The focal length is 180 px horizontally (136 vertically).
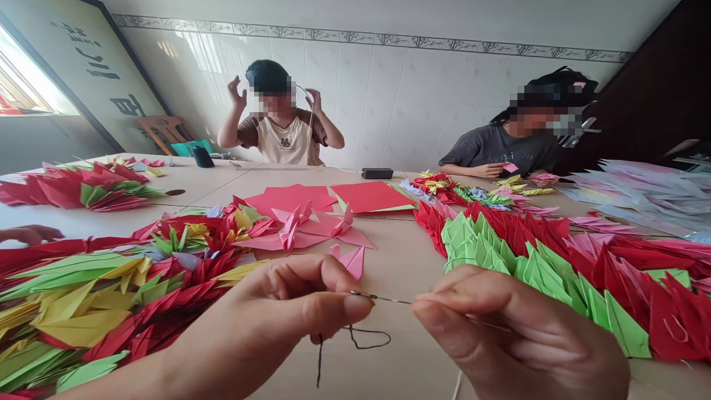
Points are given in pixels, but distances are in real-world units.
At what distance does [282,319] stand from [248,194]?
0.620 metres

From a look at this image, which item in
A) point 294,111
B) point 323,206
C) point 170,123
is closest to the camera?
point 323,206

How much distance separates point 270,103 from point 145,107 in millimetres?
1369

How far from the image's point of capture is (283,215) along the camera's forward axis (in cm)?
45.5

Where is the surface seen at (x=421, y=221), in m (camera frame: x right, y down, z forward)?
(0.172, 0.076, 0.483)

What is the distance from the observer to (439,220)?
1.535 feet

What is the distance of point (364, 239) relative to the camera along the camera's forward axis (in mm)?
414

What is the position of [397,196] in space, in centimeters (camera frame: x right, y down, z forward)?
(14.3, -1.3, 62.8)

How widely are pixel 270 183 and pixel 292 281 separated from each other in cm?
65.8

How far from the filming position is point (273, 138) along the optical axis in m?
1.015

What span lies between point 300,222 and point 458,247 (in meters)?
0.349

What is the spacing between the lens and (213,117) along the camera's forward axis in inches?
70.94

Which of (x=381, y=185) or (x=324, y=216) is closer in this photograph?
(x=324, y=216)

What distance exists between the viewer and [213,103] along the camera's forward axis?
1.787 meters

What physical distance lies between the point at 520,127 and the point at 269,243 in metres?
1.177

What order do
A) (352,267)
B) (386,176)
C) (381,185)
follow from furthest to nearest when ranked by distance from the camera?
(386,176) → (381,185) → (352,267)

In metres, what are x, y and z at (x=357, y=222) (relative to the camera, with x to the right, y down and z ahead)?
(0.004, 0.077, 0.475)

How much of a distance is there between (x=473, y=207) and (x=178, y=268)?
700mm

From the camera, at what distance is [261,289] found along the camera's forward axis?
10.2 centimetres

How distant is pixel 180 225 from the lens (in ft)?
1.149

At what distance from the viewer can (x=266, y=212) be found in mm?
495

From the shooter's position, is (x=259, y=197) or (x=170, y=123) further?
(x=170, y=123)

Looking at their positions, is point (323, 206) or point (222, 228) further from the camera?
point (323, 206)
